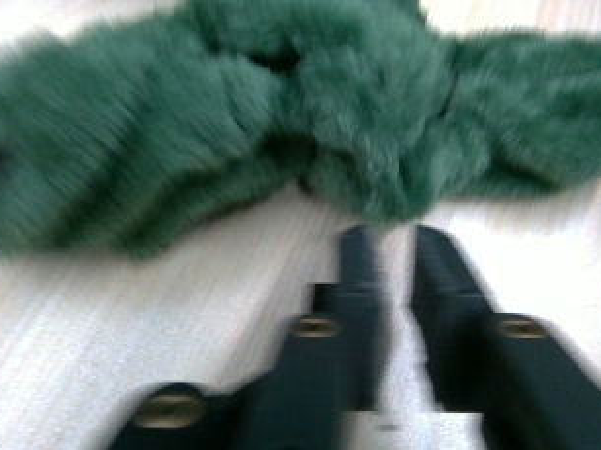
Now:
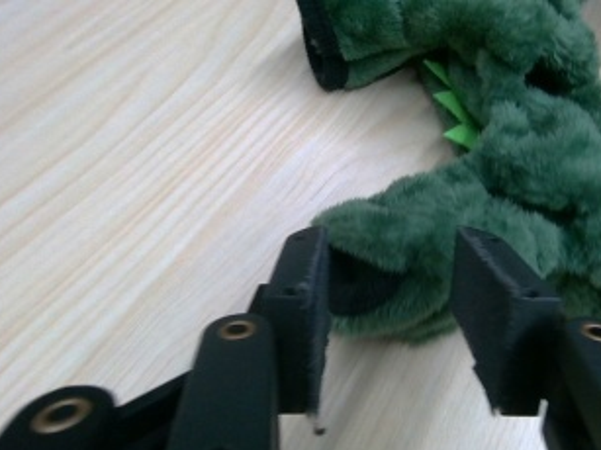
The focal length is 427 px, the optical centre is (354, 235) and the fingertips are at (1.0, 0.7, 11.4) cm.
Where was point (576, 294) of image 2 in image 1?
[323, 166]
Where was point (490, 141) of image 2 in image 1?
out of view
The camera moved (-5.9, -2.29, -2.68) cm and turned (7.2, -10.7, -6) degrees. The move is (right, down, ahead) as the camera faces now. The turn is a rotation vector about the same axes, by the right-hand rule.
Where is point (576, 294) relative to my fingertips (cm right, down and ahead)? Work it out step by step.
Same point in image 1: (323, 166)
Lens distortion: small
Corrected for the turn = (323, 166) rotated by (-7.2, 10.7, 6) degrees = (407, 221)
Disparity in x = 407 − 576 = -169 px
Pixels from centre = 407 − 354 = 53 px
Depth = (focal length × move right − pixels from centre × move ahead) ÷ disparity = (427 × (-5.9) − 53 × (-2.68)) ÷ (-169) = (-2519.3 − (-142.04)) ÷ (-169) = -2377.26 ÷ (-169) = 14.1 cm
Right of the camera = (x − centre x) × depth ÷ focal length = (576 − 354) × 14.1 ÷ 427 = 7.3 cm
Down from the camera = (y − centre y) × depth ÷ focal length = (294 − 235) × 14.1 ÷ 427 = 1.9 cm
Offset = (right, down, depth) − fingertips = (7.3, 1.9, 14.1) − (1.0, 0.7, 11.4) = (6.3, 1.2, 2.7) cm
Between the fingers? no
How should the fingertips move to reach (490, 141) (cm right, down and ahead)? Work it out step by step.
Same point in image 1: out of view, so can't triangulate
Estimated depth ≈ 14.2 cm
Right of the camera = (x − centre x) × depth ÷ focal length = (490 − 354) × 14.2 ÷ 427 = 4.5 cm
Down from the camera = (y − centre y) × depth ÷ focal length = (141 − 235) × 14.2 ÷ 427 = -3.1 cm
Offset = (right, down, depth) − fingertips = (4.5, -3.1, 14.2) − (1.0, 0.7, 11.4) = (3.5, -3.8, 2.8) cm
Between the fingers? no
